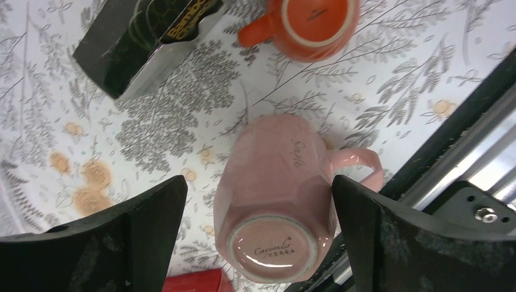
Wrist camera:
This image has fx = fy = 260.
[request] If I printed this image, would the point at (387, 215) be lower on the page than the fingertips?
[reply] yes
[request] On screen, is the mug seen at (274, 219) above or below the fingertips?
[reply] below
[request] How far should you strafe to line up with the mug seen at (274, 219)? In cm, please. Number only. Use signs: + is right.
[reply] 0.7
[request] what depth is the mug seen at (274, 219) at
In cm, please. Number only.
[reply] 11.6
